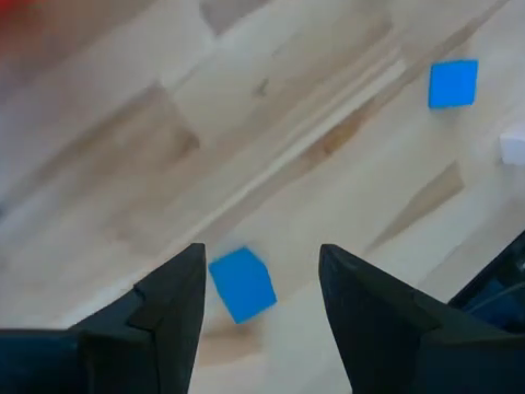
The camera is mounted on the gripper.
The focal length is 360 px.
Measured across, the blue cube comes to 3.7 cm.
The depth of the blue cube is 24.0 cm.
